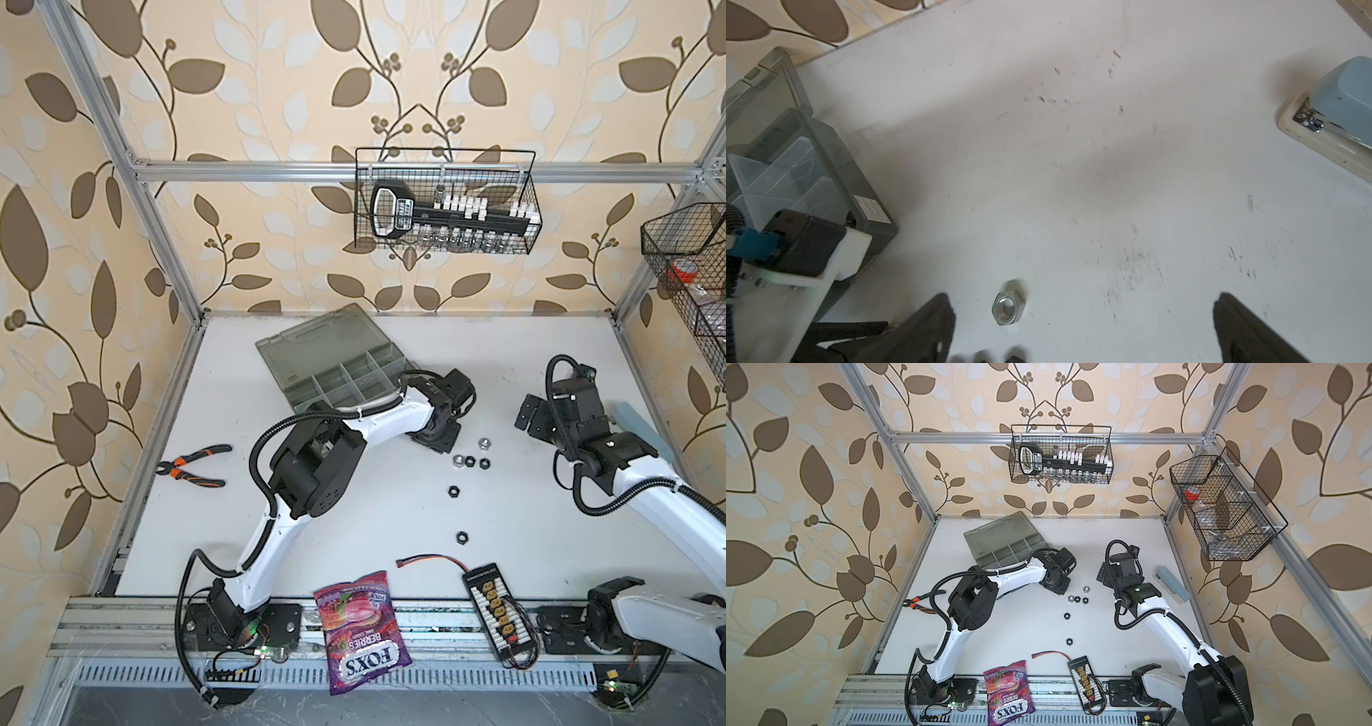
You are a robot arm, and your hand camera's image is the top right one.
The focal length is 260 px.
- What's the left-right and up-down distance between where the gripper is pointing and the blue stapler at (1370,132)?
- Right by 0.200 metres, up by 0.022 metres
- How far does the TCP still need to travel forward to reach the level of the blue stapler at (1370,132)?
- 0.111 metres
